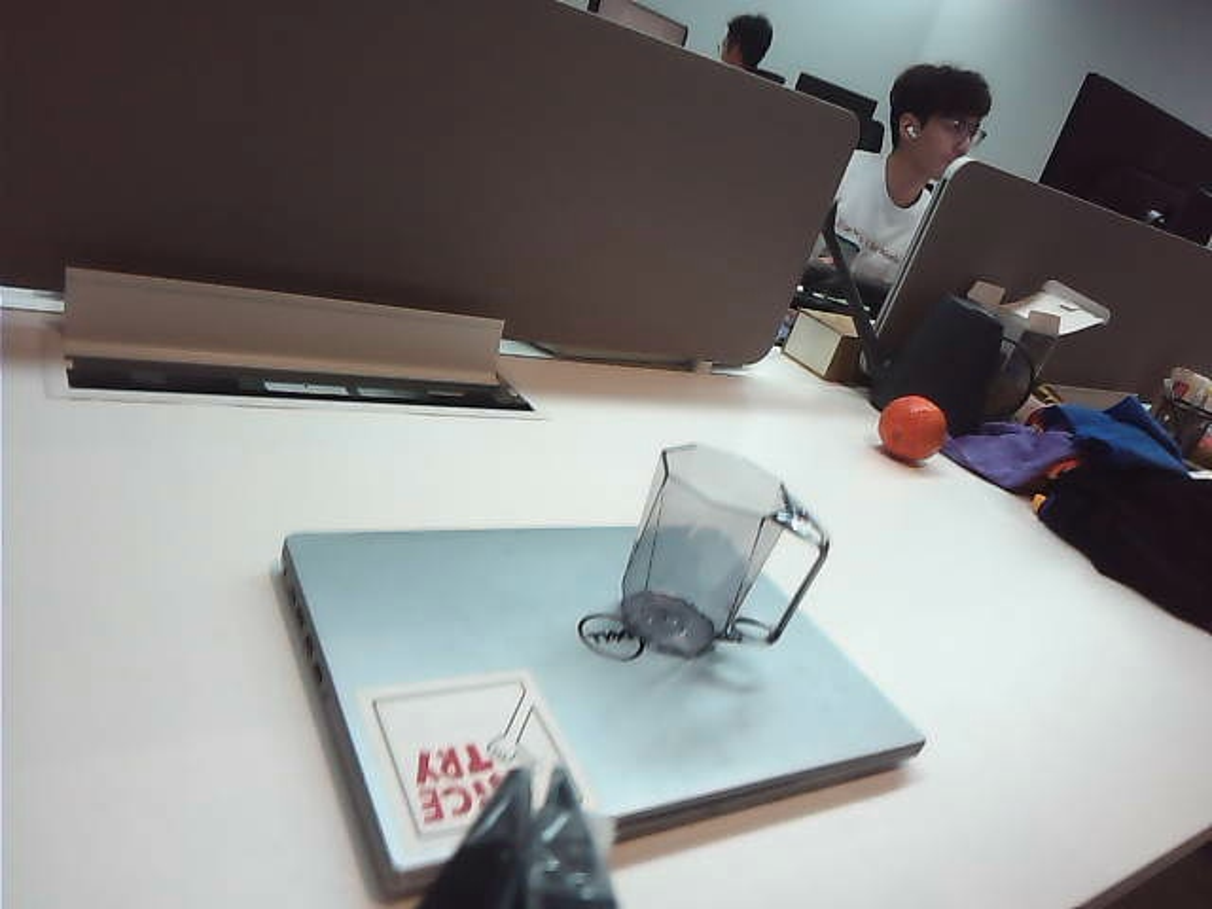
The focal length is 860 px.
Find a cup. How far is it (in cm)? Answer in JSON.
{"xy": [716, 512], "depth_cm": 45.7}
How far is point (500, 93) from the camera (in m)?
0.759
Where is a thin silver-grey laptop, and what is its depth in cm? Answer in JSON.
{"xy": [451, 663], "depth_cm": 43.6}
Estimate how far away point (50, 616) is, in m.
0.411
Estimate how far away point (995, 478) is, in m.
1.060
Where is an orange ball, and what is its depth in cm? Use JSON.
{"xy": [911, 421], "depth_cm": 100.3}
